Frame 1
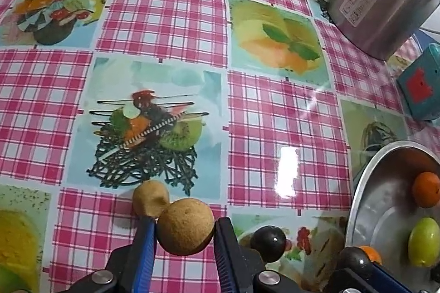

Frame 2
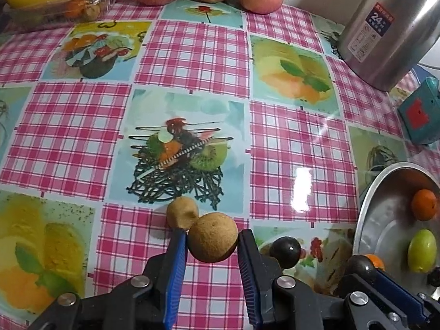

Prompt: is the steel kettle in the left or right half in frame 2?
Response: right

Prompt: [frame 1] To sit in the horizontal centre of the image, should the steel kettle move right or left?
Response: left

